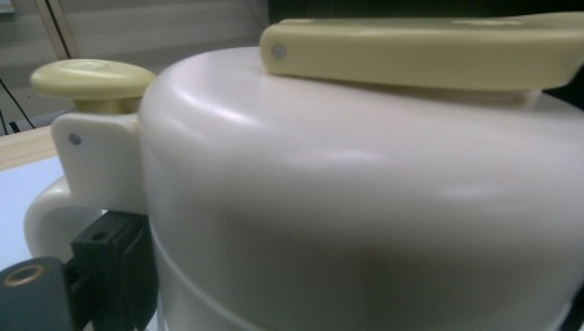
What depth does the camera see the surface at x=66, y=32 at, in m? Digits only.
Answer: 1.031
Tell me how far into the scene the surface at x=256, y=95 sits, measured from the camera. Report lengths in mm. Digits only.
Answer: 59
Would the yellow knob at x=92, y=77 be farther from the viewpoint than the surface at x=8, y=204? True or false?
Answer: False
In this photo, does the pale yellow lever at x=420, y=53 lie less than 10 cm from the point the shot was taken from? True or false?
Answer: True
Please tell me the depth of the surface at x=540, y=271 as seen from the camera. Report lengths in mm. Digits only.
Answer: 45
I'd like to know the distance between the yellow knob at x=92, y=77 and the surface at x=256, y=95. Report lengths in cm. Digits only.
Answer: 4.2
